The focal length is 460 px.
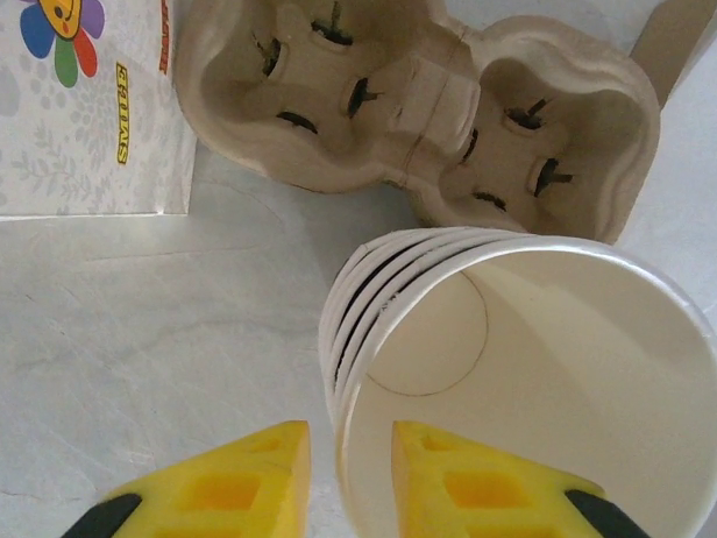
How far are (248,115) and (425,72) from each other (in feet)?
0.274

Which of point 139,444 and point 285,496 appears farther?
point 139,444

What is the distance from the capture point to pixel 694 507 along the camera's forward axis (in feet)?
0.341

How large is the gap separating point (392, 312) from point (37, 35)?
0.105 metres

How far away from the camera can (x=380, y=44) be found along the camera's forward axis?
0.226m

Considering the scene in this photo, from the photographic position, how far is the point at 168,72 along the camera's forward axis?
0.612 ft

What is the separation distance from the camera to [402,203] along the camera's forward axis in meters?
0.286

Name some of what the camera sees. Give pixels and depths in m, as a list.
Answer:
- pulp cup carrier [412,107]: 0.199 m

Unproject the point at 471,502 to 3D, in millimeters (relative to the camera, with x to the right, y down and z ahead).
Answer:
(18, 37, 72)

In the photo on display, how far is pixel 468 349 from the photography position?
201 mm

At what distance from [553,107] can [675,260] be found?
11.4 centimetres

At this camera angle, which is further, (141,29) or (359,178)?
(359,178)

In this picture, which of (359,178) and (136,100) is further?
(359,178)

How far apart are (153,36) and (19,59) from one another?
0.079 m

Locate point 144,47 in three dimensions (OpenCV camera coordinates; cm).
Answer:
(-7.7, -8.0, 16.2)

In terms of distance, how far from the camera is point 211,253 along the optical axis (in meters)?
0.275

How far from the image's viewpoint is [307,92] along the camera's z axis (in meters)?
0.233

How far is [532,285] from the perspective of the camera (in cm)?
15.2
